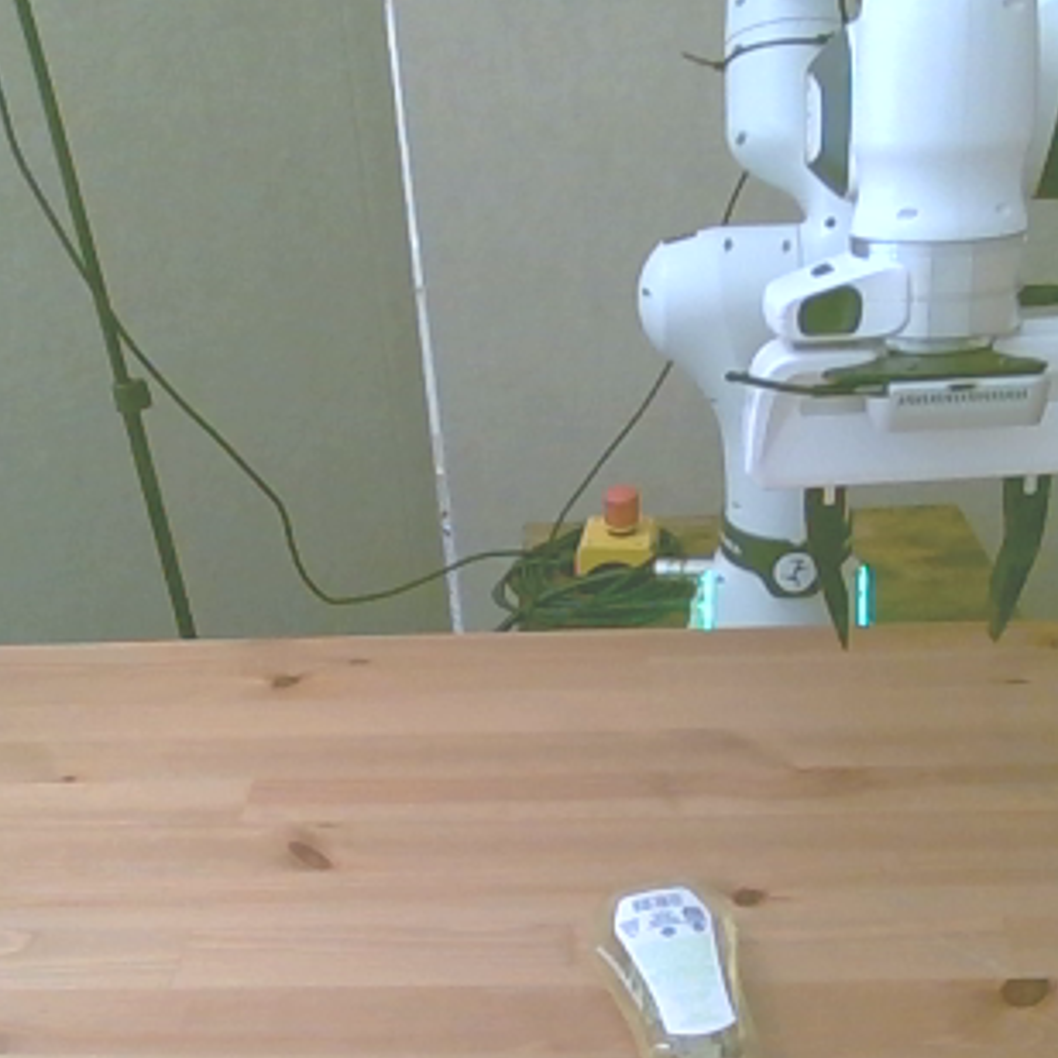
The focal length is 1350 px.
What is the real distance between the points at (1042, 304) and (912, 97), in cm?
13.1
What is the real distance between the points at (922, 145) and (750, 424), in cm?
15.3
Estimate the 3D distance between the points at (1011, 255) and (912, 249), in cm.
4.8
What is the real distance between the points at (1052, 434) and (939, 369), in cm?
7.6
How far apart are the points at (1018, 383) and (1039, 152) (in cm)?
12.2
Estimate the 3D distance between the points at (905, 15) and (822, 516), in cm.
24.3
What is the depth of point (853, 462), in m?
0.713
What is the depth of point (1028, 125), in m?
0.625
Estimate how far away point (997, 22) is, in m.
0.597
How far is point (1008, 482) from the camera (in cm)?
72.4
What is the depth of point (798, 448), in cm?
71.1
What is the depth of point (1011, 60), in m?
0.605
